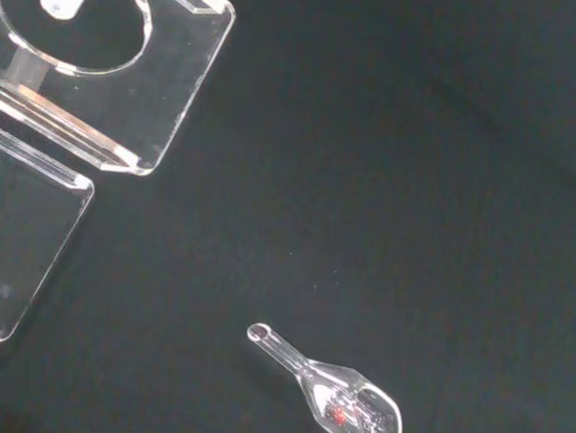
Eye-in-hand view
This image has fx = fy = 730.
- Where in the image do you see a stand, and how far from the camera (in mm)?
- (x=131, y=73), 220mm
